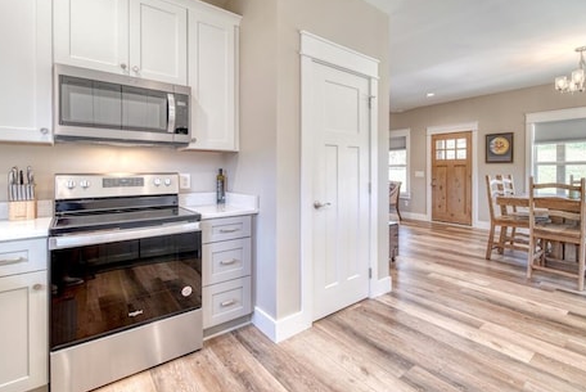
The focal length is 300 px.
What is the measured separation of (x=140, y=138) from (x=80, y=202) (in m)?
0.56

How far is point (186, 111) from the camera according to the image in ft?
6.98

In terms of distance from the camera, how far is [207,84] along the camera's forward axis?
7.41ft

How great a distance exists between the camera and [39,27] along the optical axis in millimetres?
1727

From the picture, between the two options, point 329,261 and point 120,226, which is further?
point 329,261

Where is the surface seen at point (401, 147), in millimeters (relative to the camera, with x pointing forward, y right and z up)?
(6979, 2682, 1222)

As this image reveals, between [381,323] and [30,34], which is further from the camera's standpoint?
[381,323]

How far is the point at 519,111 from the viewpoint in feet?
16.3

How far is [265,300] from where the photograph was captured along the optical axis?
223cm

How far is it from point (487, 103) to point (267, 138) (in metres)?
5.36

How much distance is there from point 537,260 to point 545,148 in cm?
254

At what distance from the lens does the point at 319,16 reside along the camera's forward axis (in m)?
2.17

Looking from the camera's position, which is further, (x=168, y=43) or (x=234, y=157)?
(x=234, y=157)

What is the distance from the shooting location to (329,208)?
2386mm

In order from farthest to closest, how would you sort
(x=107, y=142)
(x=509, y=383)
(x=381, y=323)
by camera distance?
(x=381, y=323)
(x=107, y=142)
(x=509, y=383)

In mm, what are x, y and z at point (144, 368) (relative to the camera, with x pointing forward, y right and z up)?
(1886, -842, -982)

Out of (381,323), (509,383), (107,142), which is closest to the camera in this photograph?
(509,383)

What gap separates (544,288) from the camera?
2836 mm

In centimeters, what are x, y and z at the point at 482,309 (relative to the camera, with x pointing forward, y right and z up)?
(247, 161, -94)

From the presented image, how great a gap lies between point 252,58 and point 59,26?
1141 millimetres

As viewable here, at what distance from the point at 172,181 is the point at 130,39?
1007mm

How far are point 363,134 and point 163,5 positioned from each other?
1770 mm

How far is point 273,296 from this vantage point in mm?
2144
